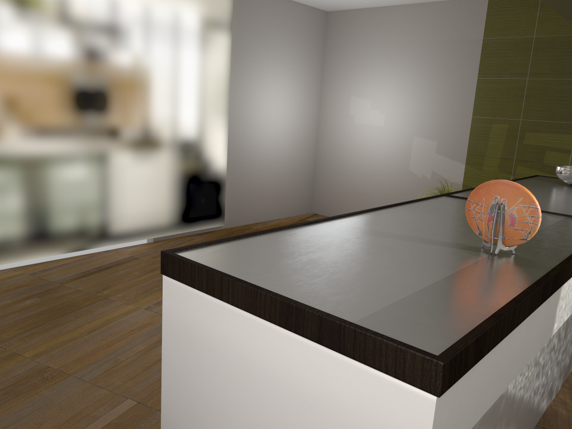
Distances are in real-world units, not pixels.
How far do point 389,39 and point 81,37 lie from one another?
11.8 feet

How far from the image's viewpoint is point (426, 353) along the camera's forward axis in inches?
27.7

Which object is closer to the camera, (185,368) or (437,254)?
(185,368)

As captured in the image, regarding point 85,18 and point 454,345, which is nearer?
point 454,345

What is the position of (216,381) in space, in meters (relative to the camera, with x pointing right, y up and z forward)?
(-0.14, -0.35, 1.03)

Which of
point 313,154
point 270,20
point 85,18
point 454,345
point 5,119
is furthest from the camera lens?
point 313,154

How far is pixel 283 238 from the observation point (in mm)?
1287

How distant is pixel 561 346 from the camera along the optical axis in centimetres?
260

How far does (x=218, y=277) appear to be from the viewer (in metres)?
0.98

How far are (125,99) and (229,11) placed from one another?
63.0 inches

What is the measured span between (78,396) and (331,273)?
1.97 m

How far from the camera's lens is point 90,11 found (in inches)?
167

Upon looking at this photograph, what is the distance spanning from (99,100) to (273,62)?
235 cm

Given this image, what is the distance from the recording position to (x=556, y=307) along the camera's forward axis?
123 centimetres

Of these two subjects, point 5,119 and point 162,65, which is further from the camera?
point 162,65

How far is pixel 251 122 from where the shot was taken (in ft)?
19.5

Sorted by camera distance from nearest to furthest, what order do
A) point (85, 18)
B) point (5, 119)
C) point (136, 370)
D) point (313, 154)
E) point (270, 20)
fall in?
point (136, 370) < point (5, 119) < point (85, 18) < point (270, 20) < point (313, 154)

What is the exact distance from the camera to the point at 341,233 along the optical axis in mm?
1387

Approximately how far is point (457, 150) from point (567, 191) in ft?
10.4

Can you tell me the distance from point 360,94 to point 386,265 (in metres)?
5.62

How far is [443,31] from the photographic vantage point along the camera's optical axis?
562 centimetres

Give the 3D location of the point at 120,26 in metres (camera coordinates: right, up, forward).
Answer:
(-1.49, 1.70, 4.47)

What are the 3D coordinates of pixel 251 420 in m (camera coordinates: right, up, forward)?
(-0.07, -0.40, 0.97)
